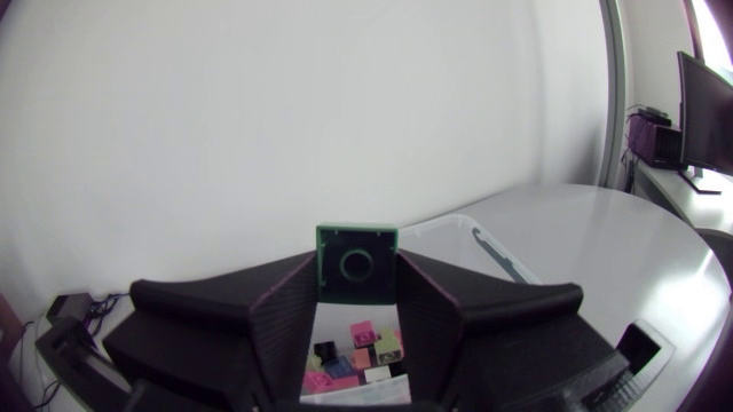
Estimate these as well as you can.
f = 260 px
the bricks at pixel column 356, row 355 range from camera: 30 centimeters
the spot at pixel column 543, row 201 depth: 59 centimeters
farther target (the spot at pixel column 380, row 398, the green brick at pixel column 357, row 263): the spot at pixel column 380, row 398
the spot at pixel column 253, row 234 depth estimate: 53 centimeters
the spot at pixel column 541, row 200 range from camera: 60 centimeters
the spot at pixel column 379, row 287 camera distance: 10 centimeters
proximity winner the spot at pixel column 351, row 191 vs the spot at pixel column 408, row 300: the spot at pixel column 408, row 300
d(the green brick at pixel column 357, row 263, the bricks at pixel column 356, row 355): 28 centimeters
